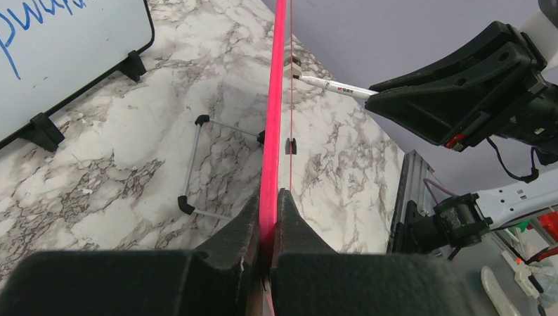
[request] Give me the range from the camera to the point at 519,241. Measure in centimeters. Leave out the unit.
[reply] 88.9
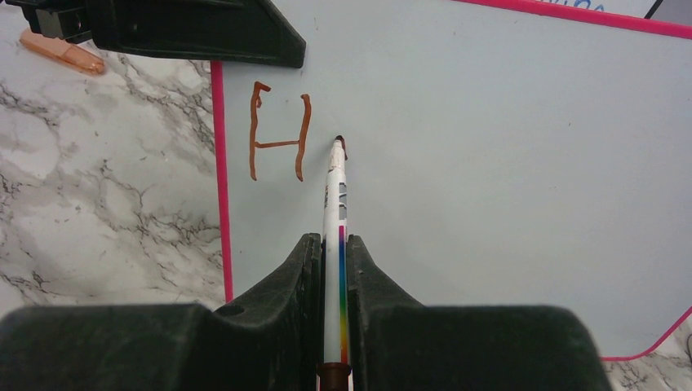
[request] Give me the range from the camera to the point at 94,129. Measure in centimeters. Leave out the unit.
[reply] 36.7
